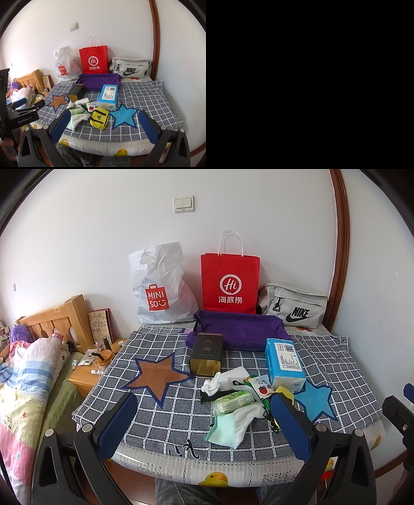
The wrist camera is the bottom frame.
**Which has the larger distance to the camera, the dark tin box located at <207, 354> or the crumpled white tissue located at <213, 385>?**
That would be the dark tin box.

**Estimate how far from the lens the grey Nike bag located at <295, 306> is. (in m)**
0.588 m or so.

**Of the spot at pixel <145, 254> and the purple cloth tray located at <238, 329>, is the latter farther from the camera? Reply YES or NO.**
YES

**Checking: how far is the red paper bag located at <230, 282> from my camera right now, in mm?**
Roughly 581 mm.

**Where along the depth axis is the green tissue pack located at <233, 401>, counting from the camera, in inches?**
11.4 in from the camera.

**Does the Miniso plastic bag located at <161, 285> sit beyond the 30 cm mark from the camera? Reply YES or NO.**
YES

